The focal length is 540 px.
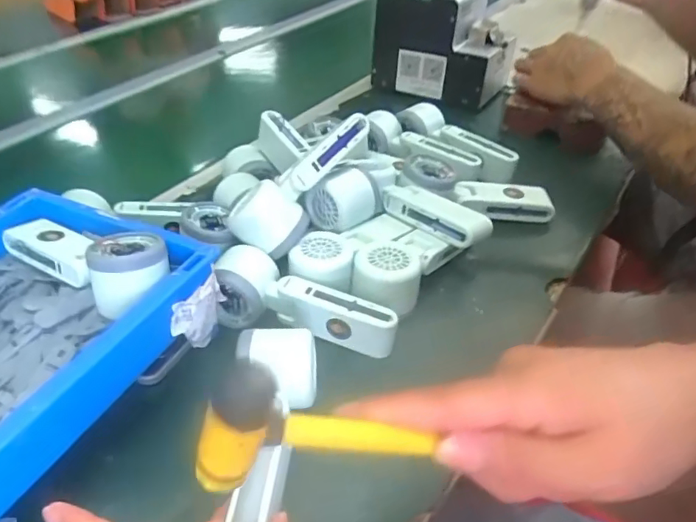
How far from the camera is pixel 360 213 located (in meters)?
0.528

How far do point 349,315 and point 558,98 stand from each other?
1.560 ft

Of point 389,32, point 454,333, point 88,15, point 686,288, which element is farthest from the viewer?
point 88,15

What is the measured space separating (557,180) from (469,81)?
0.661 ft

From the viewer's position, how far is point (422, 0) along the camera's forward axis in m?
0.817

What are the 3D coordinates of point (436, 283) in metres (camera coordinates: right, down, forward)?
(0.082, 0.022, 0.520)

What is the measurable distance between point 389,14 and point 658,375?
70.1 cm

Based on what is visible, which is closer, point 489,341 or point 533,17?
point 489,341

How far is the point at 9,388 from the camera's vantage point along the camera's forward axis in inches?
13.25

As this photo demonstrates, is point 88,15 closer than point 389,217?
No

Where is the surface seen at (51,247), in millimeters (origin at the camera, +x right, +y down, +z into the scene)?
(-237, -11, 416)

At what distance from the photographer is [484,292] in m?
0.511

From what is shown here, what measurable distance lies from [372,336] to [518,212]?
260 mm

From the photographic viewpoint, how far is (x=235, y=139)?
7.833 feet

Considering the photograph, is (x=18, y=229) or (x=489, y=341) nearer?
(x=18, y=229)

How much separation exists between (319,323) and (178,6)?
4.025ft

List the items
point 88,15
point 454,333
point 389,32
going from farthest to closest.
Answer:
point 88,15 → point 389,32 → point 454,333

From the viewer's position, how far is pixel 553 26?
1300 millimetres

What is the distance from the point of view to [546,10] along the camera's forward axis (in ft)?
4.360

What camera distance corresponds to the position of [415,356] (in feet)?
1.604

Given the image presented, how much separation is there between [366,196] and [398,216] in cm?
4.0

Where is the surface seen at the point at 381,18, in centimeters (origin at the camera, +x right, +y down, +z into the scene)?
(4.7, -35.3, 82.9)

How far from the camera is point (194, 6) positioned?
143.6 cm
